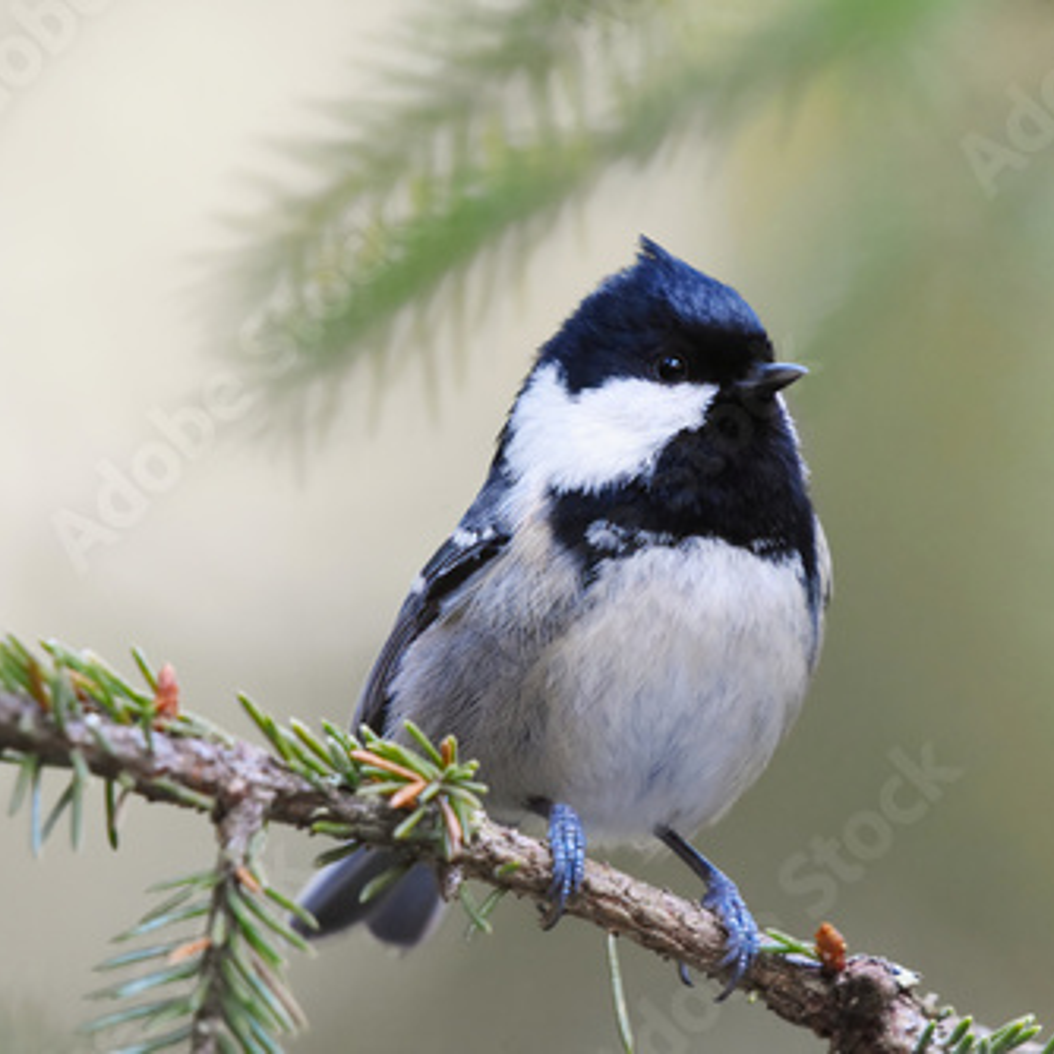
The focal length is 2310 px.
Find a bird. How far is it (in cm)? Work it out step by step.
Pixel: (616, 598)
Edges: (408, 945), (724, 288)
Size in the image = √((724 − 408)² + (945 − 288)²) = 729 px
Physical size ≈ 9.0 cm
Depth = focal length × physical size / size in the image = 2310 × 9.0 / 729 = 28.5 cm
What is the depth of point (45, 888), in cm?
38.1
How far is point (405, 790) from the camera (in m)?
0.196
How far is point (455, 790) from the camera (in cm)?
20.0
